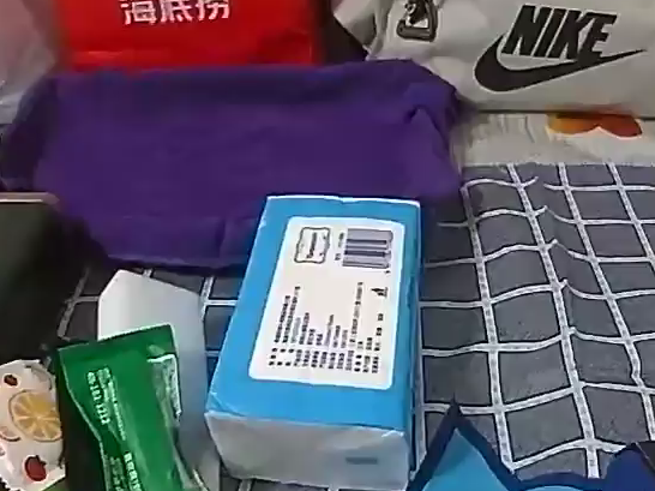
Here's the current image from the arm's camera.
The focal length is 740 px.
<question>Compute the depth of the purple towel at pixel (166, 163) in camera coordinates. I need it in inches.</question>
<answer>~22.4 inches</answer>
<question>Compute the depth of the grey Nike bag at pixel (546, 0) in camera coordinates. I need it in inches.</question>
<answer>~21.4 inches</answer>
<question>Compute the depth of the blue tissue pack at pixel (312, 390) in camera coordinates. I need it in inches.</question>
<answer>~12.6 inches</answer>
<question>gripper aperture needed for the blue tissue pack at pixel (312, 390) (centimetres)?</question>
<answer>~9.0 centimetres</answer>
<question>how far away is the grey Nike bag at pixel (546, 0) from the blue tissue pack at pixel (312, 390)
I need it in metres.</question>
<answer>~0.388 metres</answer>
